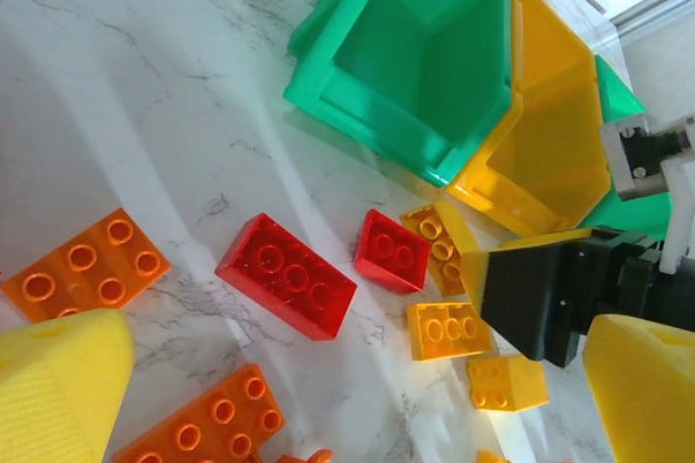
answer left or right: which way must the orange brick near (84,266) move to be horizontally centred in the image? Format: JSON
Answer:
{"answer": "right"}
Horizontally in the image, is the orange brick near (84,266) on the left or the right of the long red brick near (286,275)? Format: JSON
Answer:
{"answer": "left"}
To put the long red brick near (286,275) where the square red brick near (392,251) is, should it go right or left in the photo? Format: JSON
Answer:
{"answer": "right"}
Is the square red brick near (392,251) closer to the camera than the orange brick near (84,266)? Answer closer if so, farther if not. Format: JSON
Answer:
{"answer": "farther"}
